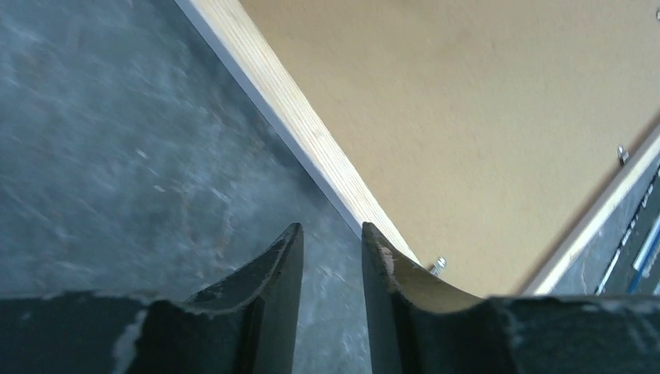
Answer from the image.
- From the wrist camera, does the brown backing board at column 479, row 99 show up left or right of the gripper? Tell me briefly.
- For the brown backing board at column 479, row 99, it's right.
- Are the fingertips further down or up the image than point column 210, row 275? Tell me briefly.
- The fingertips are further up in the image.
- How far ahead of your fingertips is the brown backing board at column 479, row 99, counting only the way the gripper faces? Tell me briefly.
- About 86 millimetres along the axis.
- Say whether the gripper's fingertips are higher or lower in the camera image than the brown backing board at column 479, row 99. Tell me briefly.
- In the camera image, the gripper's fingertips appear lower than the brown backing board at column 479, row 99.
